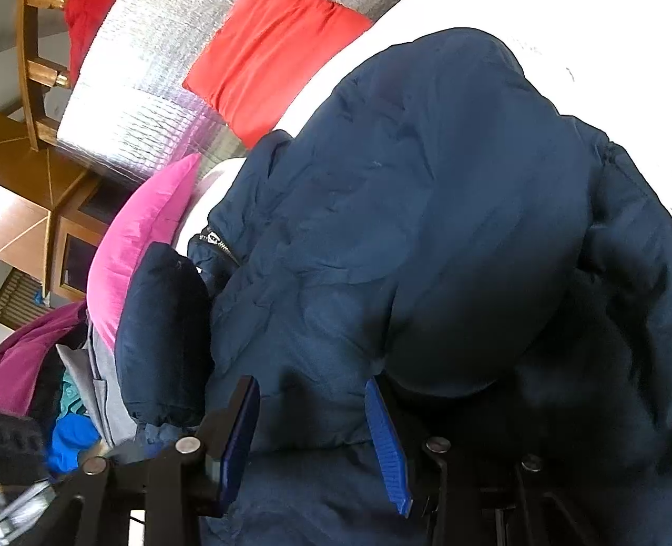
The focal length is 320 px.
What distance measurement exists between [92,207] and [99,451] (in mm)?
721

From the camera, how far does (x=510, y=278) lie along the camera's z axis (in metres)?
0.081

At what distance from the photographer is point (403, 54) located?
0.159 meters

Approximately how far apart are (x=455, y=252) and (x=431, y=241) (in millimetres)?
14

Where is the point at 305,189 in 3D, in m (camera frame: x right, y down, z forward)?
(-0.021, -0.059, 0.221)

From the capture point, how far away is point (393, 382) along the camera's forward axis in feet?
0.363

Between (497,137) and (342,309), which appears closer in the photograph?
(497,137)

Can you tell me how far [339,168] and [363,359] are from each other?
0.121m

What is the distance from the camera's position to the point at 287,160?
264mm

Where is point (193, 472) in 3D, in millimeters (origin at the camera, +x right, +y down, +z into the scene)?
(-36, 51, 66)

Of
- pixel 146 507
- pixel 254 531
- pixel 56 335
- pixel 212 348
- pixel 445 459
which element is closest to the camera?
pixel 146 507

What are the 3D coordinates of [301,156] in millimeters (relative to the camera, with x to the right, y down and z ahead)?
(-27, -95, 250)

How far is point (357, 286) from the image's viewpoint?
146 millimetres

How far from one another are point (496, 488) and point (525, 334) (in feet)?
0.145

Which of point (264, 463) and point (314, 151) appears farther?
point (314, 151)

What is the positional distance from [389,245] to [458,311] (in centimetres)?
5.3

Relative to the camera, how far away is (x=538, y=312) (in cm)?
7.8

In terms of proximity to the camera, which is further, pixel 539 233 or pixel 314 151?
pixel 314 151

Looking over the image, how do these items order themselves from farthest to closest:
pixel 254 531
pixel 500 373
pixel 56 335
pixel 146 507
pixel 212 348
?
1. pixel 56 335
2. pixel 212 348
3. pixel 254 531
4. pixel 500 373
5. pixel 146 507

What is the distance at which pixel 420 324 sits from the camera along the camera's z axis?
10.6 centimetres

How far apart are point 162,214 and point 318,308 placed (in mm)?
455

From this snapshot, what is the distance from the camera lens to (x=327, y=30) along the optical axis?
0.511 m

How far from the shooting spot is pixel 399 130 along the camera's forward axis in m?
0.150
